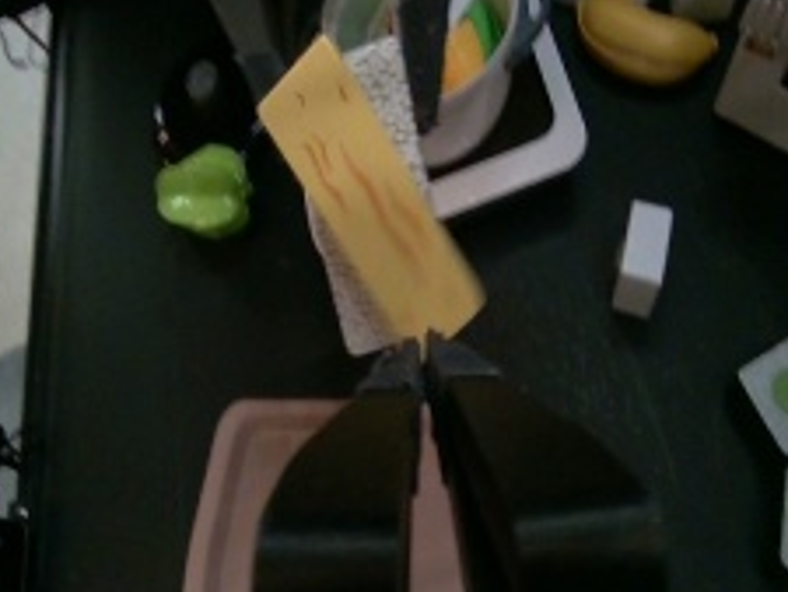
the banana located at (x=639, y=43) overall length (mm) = 84
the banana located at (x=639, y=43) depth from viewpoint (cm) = 37
